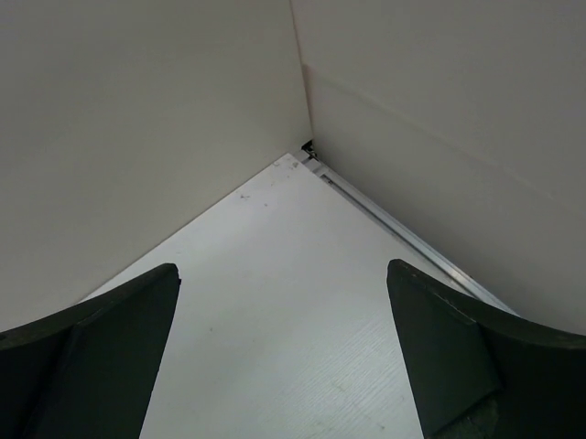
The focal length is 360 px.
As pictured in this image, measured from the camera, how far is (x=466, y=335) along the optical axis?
0.267 feet

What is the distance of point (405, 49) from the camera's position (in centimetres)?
35.9

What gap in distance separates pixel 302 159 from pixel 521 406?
0.57m

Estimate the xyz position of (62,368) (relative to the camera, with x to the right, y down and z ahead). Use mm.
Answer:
(-49, 31, 75)

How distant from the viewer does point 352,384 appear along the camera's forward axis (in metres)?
0.41

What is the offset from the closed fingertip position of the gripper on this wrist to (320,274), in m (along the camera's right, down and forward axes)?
(0.040, 0.052, 0.339)

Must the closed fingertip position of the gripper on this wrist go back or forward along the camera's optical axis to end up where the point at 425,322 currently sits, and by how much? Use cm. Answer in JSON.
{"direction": "back", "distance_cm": 4.3}

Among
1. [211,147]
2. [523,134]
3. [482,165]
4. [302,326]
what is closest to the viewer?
[523,134]

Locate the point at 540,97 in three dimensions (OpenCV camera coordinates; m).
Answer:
(0.195, -0.099, 0.284)

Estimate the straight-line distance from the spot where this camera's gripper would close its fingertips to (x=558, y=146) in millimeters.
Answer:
281

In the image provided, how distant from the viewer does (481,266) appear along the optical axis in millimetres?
480

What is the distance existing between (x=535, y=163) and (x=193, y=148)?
396 mm

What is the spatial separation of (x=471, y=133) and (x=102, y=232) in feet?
1.52

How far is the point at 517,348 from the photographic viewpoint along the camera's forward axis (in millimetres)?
63

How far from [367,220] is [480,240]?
14.8 cm

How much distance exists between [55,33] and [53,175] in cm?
14.8

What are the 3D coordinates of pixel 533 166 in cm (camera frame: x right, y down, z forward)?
(21.9, -5.1, 32.8)

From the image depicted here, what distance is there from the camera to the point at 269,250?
52.2cm

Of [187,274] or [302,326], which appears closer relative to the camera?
[302,326]

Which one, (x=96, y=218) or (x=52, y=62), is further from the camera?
(x=96, y=218)

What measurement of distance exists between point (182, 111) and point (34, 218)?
21.1 cm

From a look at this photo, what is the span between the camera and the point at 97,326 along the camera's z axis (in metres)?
0.09

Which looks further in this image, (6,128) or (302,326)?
(302,326)

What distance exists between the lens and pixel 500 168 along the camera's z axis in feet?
1.18

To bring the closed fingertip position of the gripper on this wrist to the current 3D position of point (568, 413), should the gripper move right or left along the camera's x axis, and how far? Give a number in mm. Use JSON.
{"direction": "right", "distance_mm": 48}

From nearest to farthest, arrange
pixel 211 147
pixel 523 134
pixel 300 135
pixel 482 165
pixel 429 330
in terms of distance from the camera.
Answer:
pixel 429 330, pixel 523 134, pixel 482 165, pixel 211 147, pixel 300 135

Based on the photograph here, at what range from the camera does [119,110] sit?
39.8 centimetres
